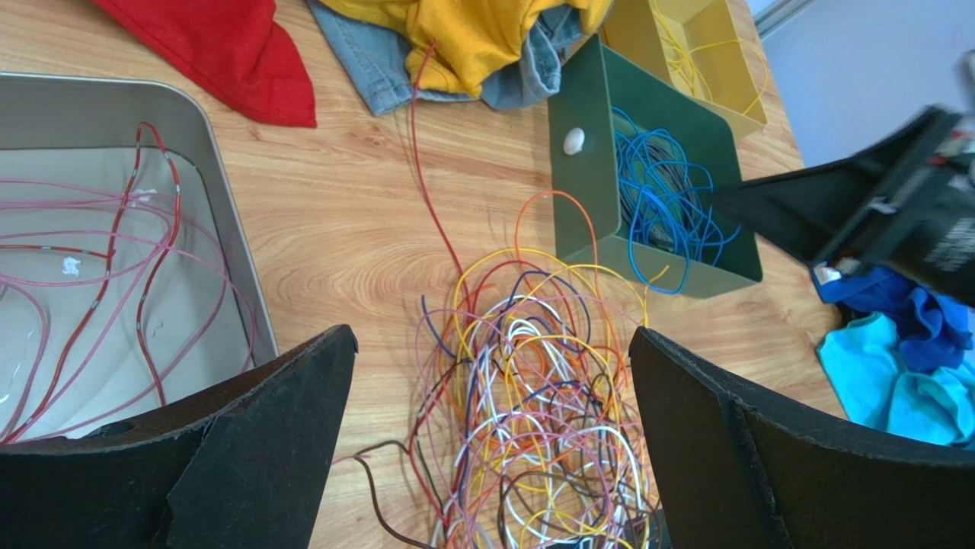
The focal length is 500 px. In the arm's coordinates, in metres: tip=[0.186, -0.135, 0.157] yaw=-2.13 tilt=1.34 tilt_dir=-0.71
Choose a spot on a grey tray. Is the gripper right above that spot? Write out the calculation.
Grey tray: at (69, 117)
Where the gripper would land: (341, 409)
Error right in the picture ≈ -0.143 m
Error up in the picture ≈ 0.104 m
Picture right, in the arm's axes = (cos(yaw), sin(yaw)) = (cos(-2.13), sin(-2.13)) = (-0.531, -0.848)
Picture up, in the arm's axes = (-sin(yaw), cos(yaw)) = (0.848, -0.531)
Move = error right * picture right + error up * picture up = -0.143 * (-0.531, -0.848) + 0.104 * (0.848, -0.531) = (0.164, 0.066) m
New position = tip + move = (0.186, -0.135) + (0.164, 0.066) = (0.350, -0.069) m
Distance to move = sqrt(0.164^2 + 0.066^2) = 0.177 m
Lined up (within 0.02 m)? 0.177 >= 0.02, so no
